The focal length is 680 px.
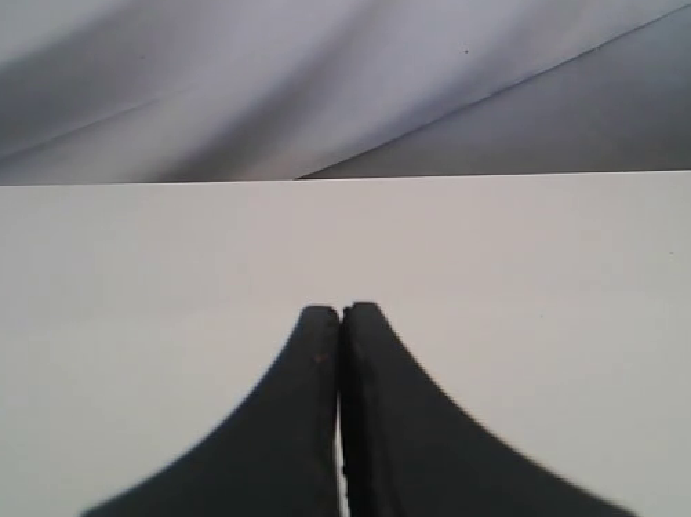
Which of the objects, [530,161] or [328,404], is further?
[530,161]

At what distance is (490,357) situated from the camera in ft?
1.482

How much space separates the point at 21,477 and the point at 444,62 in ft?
2.395

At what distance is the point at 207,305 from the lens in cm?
51.2

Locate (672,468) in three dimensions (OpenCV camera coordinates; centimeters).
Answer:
(17.1, 10.9, 37.3)

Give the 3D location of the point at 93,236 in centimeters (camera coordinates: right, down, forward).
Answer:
(-22.8, -2.0, 61.1)

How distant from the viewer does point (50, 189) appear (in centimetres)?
70.6

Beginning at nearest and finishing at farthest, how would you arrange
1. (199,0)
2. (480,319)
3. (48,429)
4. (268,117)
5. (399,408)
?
(399,408)
(48,429)
(480,319)
(199,0)
(268,117)

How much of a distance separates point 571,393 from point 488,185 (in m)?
0.302

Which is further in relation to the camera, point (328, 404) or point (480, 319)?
point (480, 319)

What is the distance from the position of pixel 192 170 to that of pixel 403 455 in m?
0.946

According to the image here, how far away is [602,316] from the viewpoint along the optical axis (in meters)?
0.486

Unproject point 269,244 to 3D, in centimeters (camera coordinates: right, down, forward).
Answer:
(-6.6, -1.2, 58.9)

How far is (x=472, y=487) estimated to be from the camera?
6.5 centimetres

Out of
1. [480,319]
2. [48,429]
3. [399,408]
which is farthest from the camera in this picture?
[480,319]

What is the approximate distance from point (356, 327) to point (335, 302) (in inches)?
15.90

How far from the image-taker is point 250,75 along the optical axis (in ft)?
2.990

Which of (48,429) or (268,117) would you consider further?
(268,117)

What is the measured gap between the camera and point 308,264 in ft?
1.829

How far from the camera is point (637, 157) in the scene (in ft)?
3.297

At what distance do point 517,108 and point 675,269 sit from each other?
0.475 m

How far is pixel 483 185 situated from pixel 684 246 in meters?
0.191

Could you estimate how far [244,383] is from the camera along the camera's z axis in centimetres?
43.6
